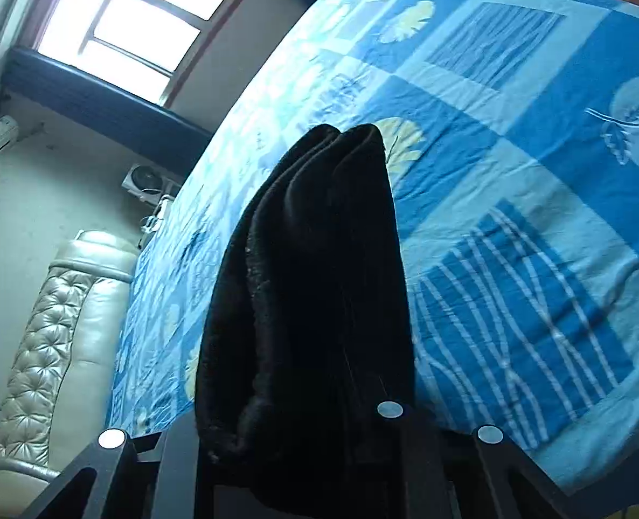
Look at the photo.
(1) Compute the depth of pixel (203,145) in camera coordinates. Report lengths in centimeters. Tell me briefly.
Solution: Close to 287.3 cm.
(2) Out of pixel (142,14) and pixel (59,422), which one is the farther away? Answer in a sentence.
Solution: Pixel (142,14) is more distant.
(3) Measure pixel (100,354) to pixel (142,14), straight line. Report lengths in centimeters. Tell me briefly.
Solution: ~293.9 cm
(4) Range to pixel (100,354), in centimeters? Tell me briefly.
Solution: Roughly 133.7 cm.
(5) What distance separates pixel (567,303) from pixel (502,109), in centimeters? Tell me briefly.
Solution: About 19.0 cm, straight-line.
